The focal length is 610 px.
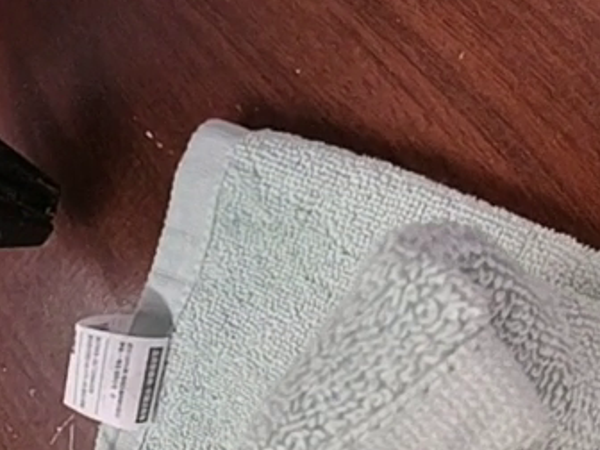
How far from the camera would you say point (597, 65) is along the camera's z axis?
12.9cm

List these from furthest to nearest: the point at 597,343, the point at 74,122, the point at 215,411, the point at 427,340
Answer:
the point at 74,122, the point at 215,411, the point at 597,343, the point at 427,340

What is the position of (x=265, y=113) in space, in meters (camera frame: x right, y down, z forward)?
(-0.009, -0.031, 0.164)

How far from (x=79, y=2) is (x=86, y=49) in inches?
0.79

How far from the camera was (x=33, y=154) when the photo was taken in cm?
20.3

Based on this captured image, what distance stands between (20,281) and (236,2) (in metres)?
0.124

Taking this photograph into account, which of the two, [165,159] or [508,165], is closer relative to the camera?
[508,165]

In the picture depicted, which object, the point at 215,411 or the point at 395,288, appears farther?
the point at 215,411

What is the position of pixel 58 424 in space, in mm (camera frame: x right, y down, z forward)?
(-84, 70, 193)

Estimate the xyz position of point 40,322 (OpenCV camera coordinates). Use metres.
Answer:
(-0.091, 0.034, 0.198)

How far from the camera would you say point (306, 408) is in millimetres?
83

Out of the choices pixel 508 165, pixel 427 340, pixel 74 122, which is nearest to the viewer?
pixel 427 340

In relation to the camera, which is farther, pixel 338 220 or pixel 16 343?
pixel 16 343

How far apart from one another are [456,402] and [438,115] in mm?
83

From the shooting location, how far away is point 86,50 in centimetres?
19.4

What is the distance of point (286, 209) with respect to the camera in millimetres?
148

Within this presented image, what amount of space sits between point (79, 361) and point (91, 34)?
0.112 meters

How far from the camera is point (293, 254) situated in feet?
0.484

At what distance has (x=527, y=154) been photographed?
5.32 inches

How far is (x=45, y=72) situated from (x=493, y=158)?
0.517 feet

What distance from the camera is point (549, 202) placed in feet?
0.435

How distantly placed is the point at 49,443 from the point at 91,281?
0.213 ft

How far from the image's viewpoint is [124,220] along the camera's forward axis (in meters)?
0.184
